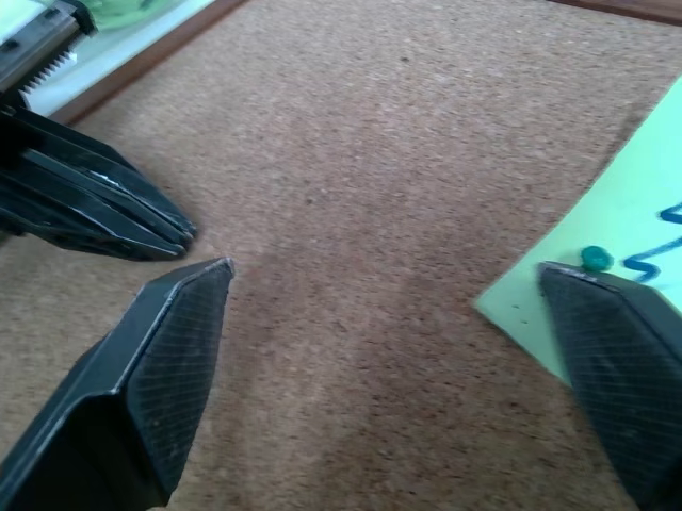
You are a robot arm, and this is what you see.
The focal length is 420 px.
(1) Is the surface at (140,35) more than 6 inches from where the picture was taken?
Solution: Yes.
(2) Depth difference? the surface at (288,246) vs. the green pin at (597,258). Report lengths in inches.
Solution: 1.1
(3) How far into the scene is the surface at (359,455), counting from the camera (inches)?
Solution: 3.7
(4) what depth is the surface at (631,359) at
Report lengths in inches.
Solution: 2.7
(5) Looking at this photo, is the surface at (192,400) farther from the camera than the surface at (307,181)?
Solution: No.
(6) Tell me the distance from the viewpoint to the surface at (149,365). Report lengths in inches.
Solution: 2.4
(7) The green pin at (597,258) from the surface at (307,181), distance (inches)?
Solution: 3.6
